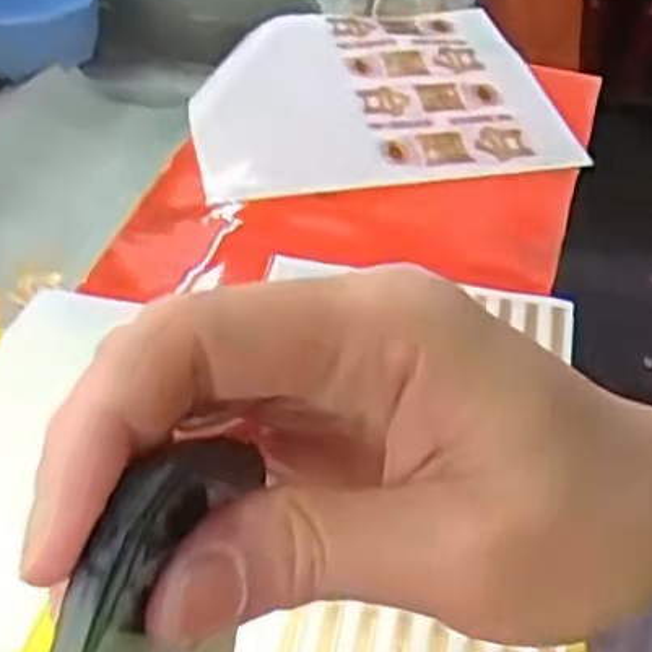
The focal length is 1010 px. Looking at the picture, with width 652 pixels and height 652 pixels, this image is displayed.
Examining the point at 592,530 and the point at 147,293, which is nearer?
the point at 592,530

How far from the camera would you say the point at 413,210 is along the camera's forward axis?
535mm

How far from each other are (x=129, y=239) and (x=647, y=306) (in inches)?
51.28

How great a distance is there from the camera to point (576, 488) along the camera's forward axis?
0.601 ft

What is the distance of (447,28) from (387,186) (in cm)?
19.5

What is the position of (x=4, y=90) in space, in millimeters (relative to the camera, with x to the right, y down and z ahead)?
(-244, -179, 772)

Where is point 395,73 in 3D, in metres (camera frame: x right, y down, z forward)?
(0.044, -0.160, 0.635)

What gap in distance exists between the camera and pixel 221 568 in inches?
6.70

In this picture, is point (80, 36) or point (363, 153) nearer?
point (363, 153)

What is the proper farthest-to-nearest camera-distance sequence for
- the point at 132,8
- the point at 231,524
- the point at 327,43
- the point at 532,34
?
the point at 532,34, the point at 132,8, the point at 327,43, the point at 231,524

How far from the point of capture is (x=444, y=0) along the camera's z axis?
0.734m

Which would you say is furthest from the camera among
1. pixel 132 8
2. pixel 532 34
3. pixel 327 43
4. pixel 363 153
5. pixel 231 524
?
pixel 532 34

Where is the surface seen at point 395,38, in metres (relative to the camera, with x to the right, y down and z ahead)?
(0.047, -0.192, 0.666)

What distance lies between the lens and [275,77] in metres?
0.621

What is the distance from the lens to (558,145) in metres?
0.578

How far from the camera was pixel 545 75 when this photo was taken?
0.641 metres

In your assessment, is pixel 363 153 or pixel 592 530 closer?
pixel 592 530

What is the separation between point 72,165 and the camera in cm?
79.5

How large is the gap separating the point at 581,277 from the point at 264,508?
152.5 cm

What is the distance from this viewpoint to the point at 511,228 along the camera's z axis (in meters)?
0.521

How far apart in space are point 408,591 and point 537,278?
33.3cm

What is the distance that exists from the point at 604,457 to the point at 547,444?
1.2 cm

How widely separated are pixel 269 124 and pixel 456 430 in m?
0.442
